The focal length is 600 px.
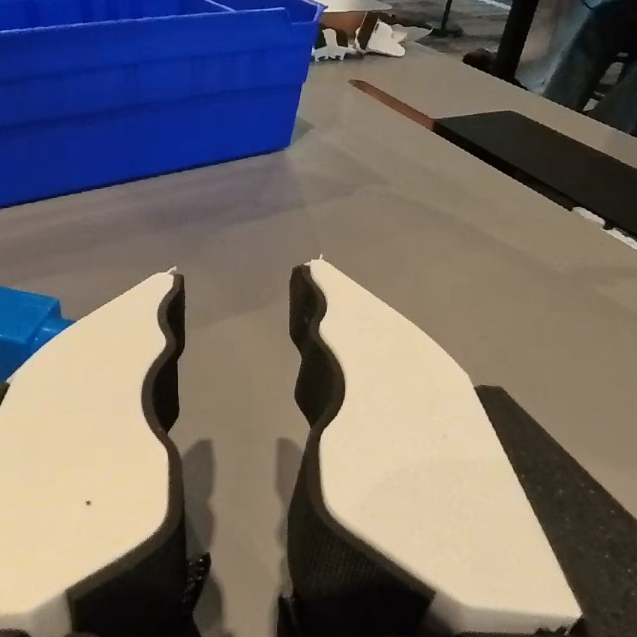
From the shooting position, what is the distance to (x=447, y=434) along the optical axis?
8.6cm

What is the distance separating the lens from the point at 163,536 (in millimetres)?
67

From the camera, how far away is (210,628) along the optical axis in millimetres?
180

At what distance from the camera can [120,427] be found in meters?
0.081

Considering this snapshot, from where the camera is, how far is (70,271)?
0.313 metres

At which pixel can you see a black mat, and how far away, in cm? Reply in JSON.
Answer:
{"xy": [611, 187], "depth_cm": 49.2}

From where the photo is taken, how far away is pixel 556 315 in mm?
344

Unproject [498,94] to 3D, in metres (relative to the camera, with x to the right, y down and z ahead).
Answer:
(0.176, -0.229, 0.657)

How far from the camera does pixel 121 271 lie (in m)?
0.320

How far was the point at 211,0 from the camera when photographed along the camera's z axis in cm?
51.4
